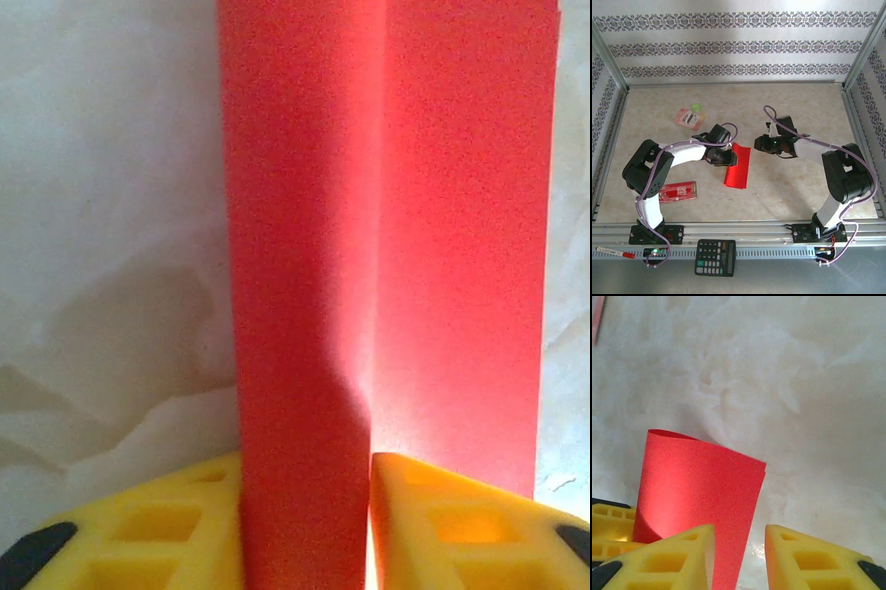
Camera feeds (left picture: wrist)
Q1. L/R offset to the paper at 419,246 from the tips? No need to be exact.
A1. The lateral move that lines the hand up with the paper at 419,246 is 0.02 meters right.

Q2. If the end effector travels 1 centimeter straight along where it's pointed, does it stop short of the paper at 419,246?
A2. yes

